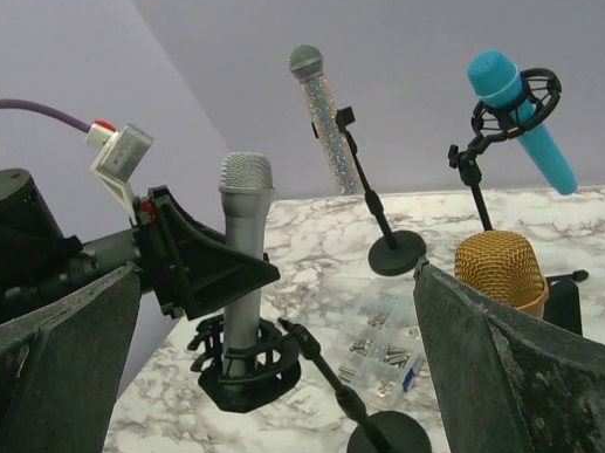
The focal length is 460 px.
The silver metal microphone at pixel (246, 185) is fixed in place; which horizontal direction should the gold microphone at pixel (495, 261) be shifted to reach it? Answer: left
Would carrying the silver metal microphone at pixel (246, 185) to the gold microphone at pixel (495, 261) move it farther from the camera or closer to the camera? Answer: closer
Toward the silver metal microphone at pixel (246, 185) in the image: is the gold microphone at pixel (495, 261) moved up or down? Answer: up
